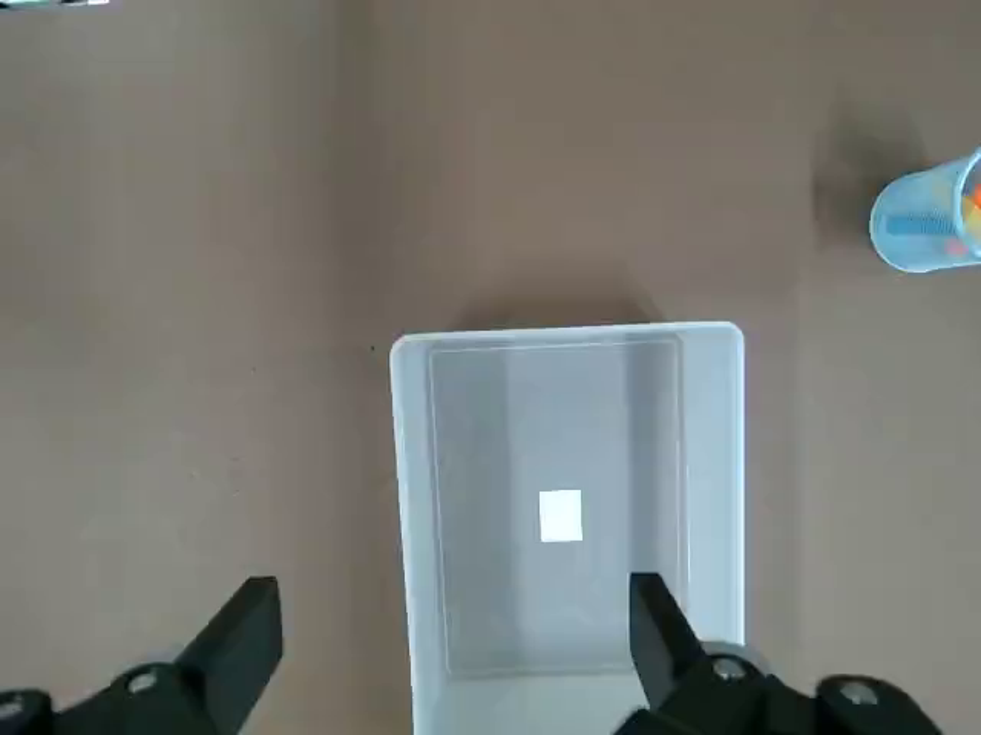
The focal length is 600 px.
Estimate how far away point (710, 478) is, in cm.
45.9
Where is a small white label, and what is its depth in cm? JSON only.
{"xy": [560, 506], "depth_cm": 51.0}
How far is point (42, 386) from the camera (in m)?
0.505
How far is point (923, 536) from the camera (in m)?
0.512
